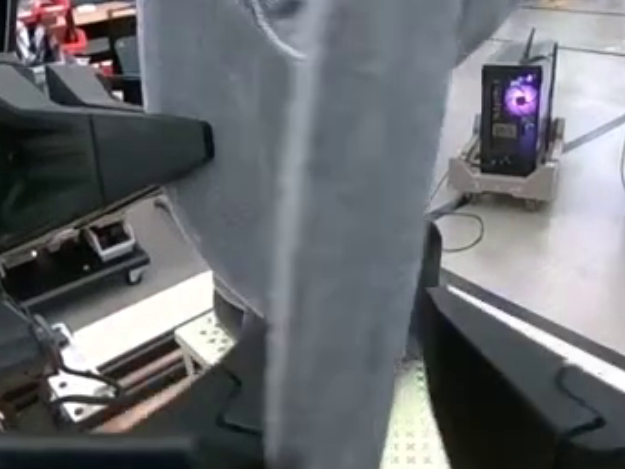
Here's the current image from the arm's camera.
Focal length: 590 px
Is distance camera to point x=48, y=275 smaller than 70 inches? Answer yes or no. No
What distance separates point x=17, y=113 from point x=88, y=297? About 92.0 inches apart.
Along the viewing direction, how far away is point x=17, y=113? That's 6.6 inches.
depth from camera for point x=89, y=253 I'd say 93.8 inches.
